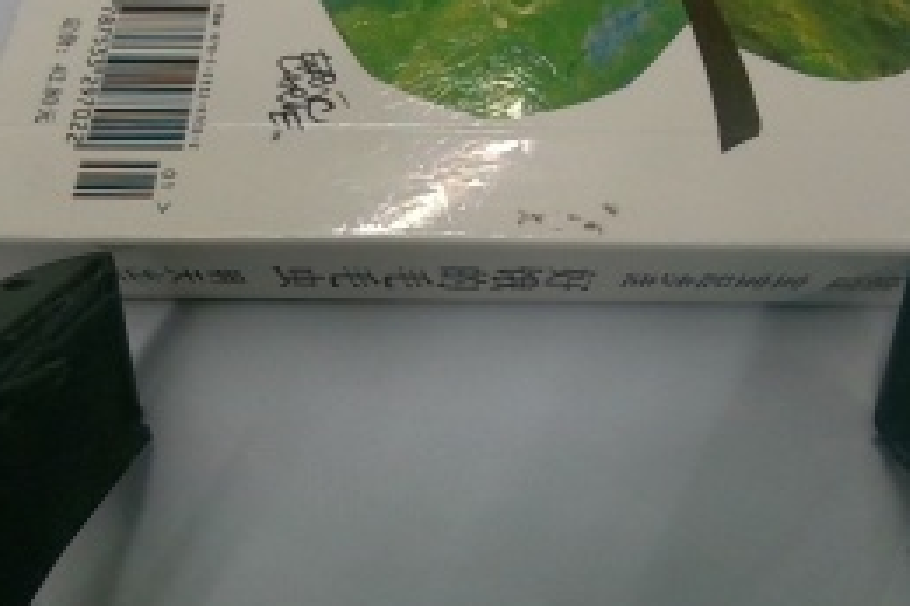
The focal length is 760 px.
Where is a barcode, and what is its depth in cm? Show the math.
Position in the image: (152, 64)
Endpoints: (103, 66), (192, 83)
Span in pixels = √((192 − 103)² + (83 − 66)²) = 91 px
Physical span ≈ 1.1 cm
Distance from the camera = focal length × physical span / span in pixels = 760 × 1.1 / 91 = 9.2 cm
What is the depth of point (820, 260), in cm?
8.9
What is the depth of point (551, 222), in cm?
8.0
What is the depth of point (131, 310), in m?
0.099
